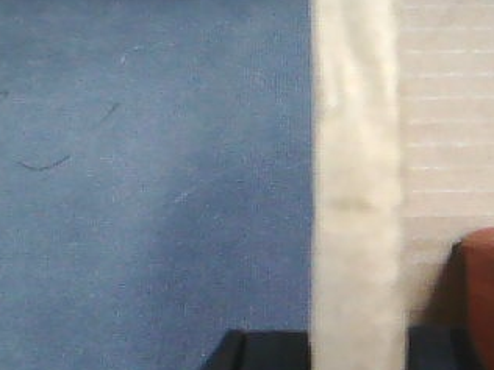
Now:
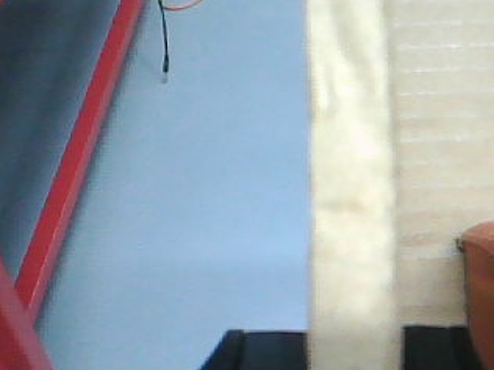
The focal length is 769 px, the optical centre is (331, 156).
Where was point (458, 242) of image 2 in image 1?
[458, 247]
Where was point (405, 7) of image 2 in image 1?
[406, 12]
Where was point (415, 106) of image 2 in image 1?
[414, 112]
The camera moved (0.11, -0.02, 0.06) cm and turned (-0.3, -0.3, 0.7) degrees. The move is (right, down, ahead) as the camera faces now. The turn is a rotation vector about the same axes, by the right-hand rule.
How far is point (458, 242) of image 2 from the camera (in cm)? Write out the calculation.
Match in image 1: (458, 247)
Lens distortion: small
Corrected for the turn = (458, 247) rotated by (0.3, 0.3, -0.7) degrees = (463, 241)
Parallax in x = 463 - 458 = 5 px, too small to triangulate
Depth ≈ 25.0 cm
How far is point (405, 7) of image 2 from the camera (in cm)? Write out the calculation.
Match in image 1: (406, 12)
Lens distortion: small
Corrected for the turn = (406, 12) rotated by (0.3, 0.3, -0.7) degrees = (408, 7)
Parallax in x = 408 - 405 = 3 px, too small to triangulate
Depth ≈ 27.3 cm
